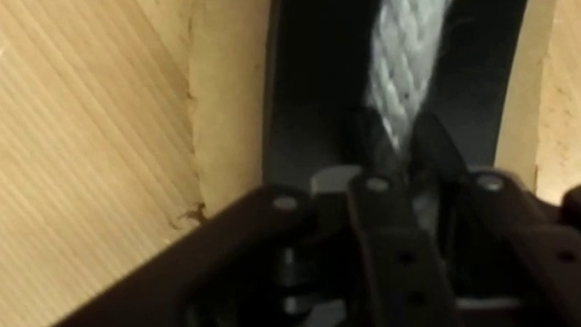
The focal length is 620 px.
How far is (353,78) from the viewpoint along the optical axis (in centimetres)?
15.5

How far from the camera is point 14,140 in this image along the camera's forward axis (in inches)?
9.24

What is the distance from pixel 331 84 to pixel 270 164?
0.027 meters

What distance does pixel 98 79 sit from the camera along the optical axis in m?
0.229

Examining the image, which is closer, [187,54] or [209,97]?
[209,97]

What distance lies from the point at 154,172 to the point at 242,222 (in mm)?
139

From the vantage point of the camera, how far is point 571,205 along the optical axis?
4.65 inches

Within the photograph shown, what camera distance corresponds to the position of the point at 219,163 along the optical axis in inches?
7.10

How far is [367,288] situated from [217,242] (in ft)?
0.097

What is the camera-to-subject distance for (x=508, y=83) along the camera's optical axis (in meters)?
0.165

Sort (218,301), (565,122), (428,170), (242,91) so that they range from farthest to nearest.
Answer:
(565,122) > (242,91) > (428,170) > (218,301)

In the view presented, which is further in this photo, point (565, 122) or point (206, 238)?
point (565, 122)

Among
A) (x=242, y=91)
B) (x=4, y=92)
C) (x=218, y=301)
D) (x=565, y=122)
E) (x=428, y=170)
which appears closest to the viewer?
(x=218, y=301)

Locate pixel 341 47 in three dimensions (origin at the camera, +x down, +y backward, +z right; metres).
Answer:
(-0.029, -0.152, 0.013)

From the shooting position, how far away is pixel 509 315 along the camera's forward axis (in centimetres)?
9.3

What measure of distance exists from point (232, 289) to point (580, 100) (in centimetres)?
20.9

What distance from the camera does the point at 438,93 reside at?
161 mm

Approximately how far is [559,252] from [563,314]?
0.015 metres

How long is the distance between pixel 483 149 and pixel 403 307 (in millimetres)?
95

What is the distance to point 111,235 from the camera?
0.828ft

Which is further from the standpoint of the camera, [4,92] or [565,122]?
[565,122]

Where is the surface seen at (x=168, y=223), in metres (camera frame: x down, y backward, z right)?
(0.024, -0.253, -0.049)

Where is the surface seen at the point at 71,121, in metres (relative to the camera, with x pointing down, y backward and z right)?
(-0.016, -0.234, -0.082)
